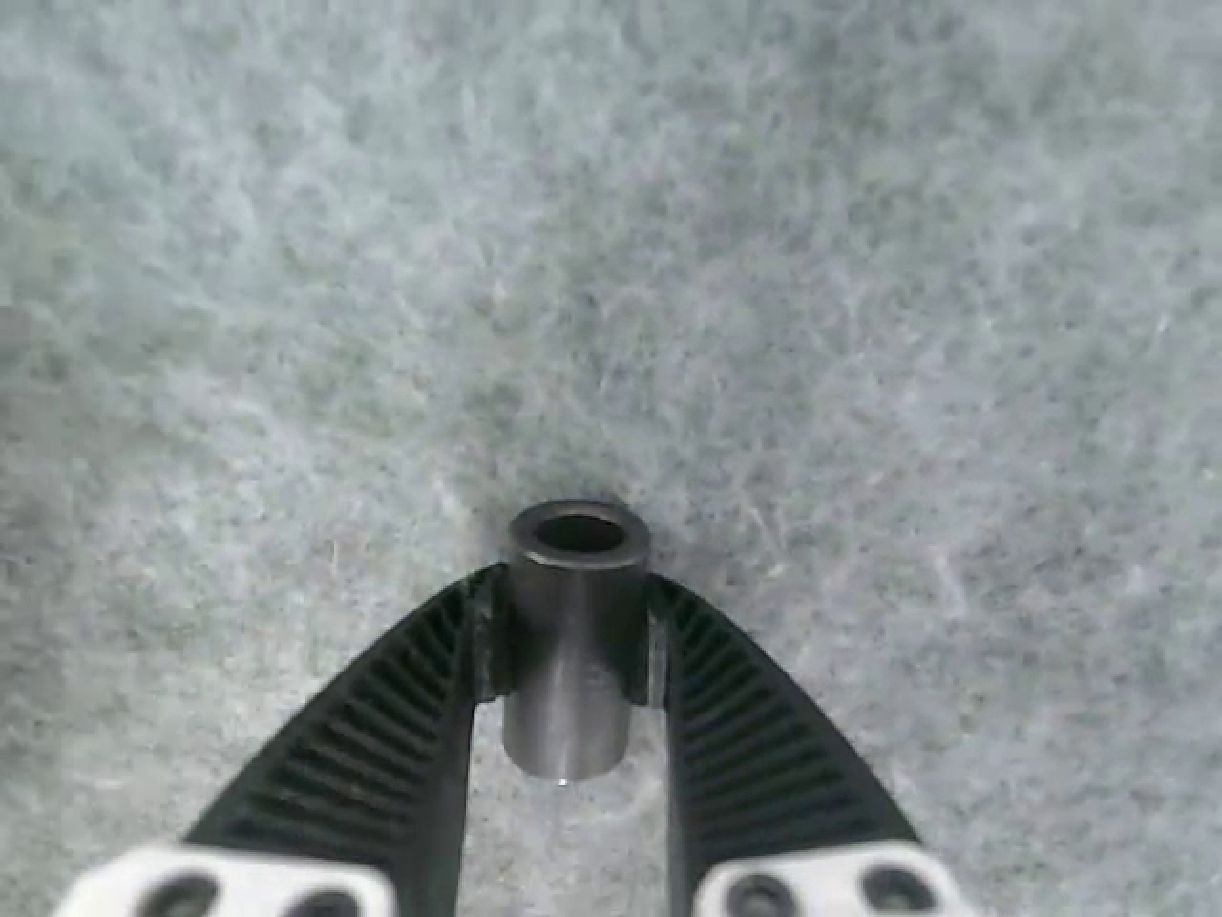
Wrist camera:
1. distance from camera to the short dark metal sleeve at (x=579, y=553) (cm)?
Depth: 11.7 cm.
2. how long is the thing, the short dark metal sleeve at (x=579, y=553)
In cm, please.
Roughly 3.8 cm at its longest.
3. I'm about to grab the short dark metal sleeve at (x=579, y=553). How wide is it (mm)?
Somewhere near 18 mm.
